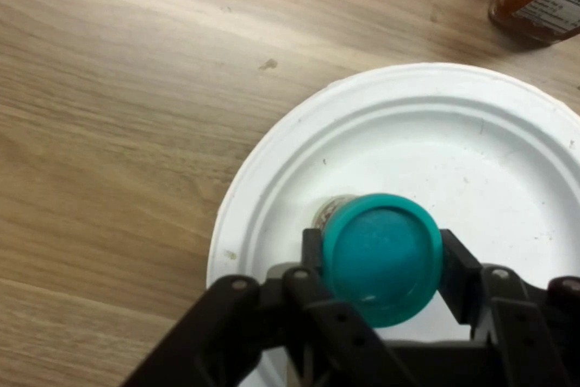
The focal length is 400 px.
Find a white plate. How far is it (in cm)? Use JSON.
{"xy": [444, 135], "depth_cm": 20.6}
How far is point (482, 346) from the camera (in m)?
0.096
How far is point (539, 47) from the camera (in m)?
0.210
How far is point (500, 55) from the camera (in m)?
0.210
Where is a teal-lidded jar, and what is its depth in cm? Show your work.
Position in the image: (381, 235)
Edge pixels: (370, 194), (393, 324)
Apparent size = √((393 − 370)² + (324 − 194)²) = 132 px
Real size ≈ 5.0 cm
Depth = focal length × real size / apparent size = 400 × 5.0 / 132 = 15.2 cm
